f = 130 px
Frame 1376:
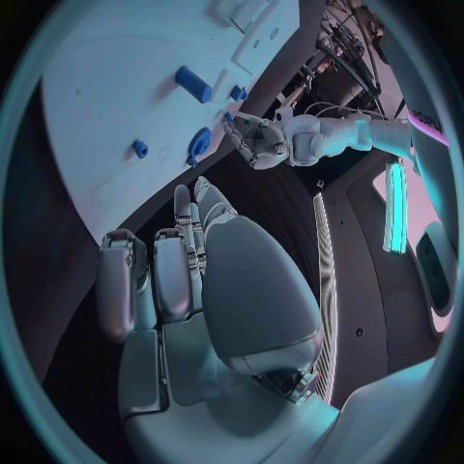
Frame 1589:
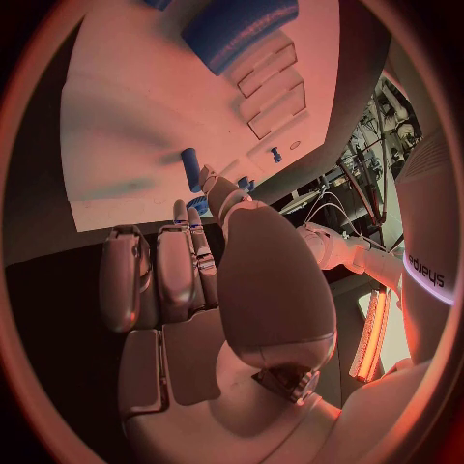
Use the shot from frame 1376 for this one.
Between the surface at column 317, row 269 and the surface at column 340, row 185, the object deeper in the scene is the surface at column 340, row 185.
